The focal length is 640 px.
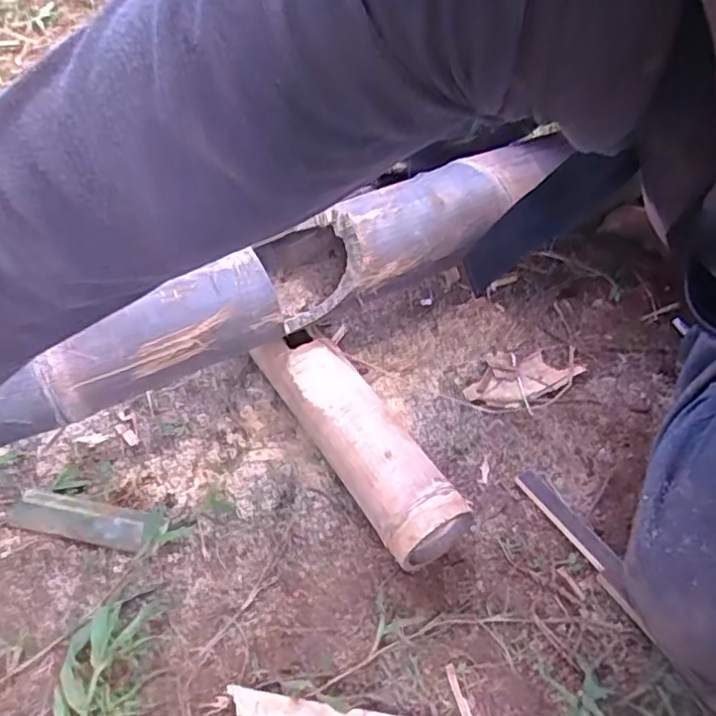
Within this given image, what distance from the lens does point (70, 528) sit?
543 mm

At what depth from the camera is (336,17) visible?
0.615 feet

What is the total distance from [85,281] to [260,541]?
0.344 m

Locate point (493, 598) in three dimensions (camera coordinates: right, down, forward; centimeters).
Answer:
(10.6, 18.9, 50.3)

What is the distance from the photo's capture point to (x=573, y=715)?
1.425 feet

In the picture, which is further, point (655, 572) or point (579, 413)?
point (579, 413)

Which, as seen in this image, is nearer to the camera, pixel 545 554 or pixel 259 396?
pixel 545 554

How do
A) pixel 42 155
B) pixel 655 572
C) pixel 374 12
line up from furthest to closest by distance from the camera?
pixel 655 572 → pixel 42 155 → pixel 374 12

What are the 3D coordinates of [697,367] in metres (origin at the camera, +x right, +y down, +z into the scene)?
(0.307, 0.009, 0.577)

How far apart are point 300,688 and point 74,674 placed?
0.162 m

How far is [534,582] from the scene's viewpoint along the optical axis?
51.3cm

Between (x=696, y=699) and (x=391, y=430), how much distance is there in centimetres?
29.4

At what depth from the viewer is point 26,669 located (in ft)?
1.553

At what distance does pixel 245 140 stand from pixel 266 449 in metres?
0.397

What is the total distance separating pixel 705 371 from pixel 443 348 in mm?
243

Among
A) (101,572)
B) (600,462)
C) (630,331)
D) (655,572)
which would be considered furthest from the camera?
(630,331)

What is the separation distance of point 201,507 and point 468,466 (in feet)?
0.788

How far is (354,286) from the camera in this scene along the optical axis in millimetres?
562

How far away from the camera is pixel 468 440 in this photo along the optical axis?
60.0 cm

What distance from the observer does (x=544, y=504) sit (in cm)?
56.1

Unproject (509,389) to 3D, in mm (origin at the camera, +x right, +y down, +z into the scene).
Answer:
(150, 31, 633)

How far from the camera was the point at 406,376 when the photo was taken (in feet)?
2.124

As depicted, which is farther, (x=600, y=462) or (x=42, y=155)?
(x=600, y=462)
